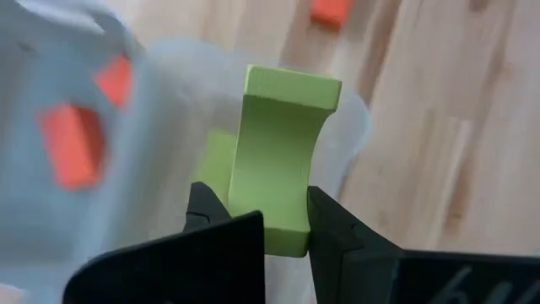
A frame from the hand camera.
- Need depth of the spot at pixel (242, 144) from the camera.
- about 9.8 cm
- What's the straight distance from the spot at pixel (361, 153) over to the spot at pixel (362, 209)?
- about 4.7 cm
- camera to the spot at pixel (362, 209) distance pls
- about 22.9 cm
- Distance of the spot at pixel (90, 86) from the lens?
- about 23.8 cm
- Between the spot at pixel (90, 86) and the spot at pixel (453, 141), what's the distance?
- about 31.2 cm
